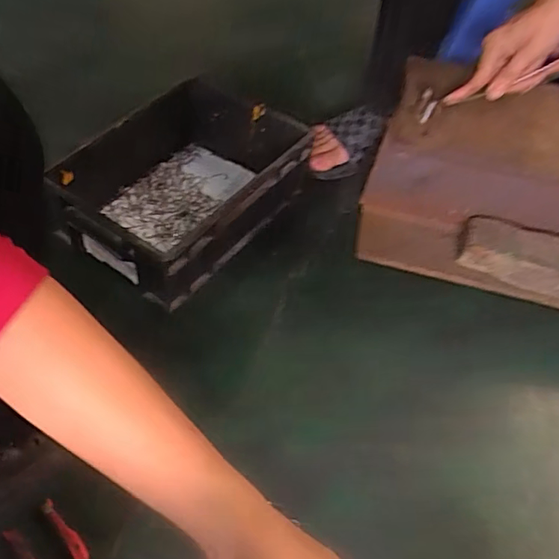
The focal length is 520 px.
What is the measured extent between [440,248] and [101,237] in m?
0.53

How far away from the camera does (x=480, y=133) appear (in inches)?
28.99

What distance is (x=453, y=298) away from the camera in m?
0.81

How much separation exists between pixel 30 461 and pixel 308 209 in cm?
58.5

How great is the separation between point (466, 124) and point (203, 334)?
1.403 ft

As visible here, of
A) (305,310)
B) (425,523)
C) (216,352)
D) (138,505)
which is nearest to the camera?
(138,505)

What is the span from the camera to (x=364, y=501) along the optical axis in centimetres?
59.1

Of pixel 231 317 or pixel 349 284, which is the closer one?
pixel 231 317

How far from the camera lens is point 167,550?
500 mm

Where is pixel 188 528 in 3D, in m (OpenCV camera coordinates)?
(-0.051, 0.140, 0.269)

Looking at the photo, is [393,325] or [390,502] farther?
[393,325]

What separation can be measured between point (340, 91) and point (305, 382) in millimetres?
694

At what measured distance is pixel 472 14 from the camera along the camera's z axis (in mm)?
1017

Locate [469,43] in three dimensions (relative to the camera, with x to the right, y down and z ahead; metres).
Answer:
(0.334, -0.418, 1.086)

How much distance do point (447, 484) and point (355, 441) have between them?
4.50 inches

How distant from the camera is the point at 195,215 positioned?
2.745 feet

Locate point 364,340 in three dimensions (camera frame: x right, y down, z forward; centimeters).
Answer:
(11.4, 8.8, 73.3)

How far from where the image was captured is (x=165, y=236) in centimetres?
79.3

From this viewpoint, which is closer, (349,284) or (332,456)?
(332,456)

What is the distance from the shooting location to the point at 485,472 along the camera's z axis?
0.64 meters

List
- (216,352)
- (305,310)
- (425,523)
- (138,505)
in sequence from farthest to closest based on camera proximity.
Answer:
1. (305,310)
2. (216,352)
3. (425,523)
4. (138,505)

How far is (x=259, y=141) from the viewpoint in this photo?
2.905ft

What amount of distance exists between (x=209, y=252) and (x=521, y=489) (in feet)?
1.61
